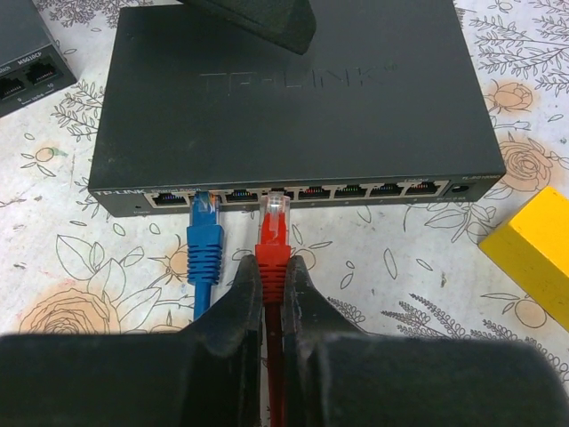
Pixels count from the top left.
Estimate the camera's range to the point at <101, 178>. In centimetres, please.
Approximately 14.2 cm.
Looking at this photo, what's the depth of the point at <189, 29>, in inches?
Roughly 6.8 in from the viewpoint.
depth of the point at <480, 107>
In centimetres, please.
Close to 15.5 cm.
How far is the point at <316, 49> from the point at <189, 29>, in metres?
Close to 0.058 m.
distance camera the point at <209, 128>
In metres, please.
Maybe 0.151 m.
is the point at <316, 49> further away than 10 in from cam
nope
